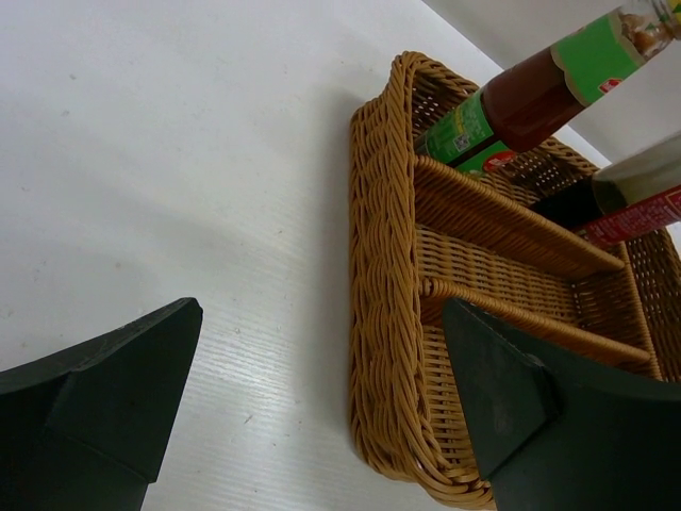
Operator: Which is farther from the spot the photo was taken from, pixel (190, 143) or pixel (617, 100)?
A) pixel (190, 143)
B) pixel (617, 100)
Robot: B)
Operator: Is pixel (236, 424) in front of pixel (383, 81), as seen from the camera?
A) No
B) Yes
Robot: B)
Operator: Which has more distance from the camera: pixel (19, 177) or pixel (669, 314)?
A) pixel (669, 314)
B) pixel (19, 177)
Robot: A)
Operator: Estimate the distance from the camera to pixel (243, 78).
A) 2334 millimetres
B) 580 millimetres
C) 289 millimetres
D) 1164 millimetres
Robot: C)
Operator: what's the real distance pixel (617, 100) to pixel (19, 177)
A) 1390 millimetres
B) 695 millimetres
C) 1966 millimetres
D) 983 millimetres
Robot: B)
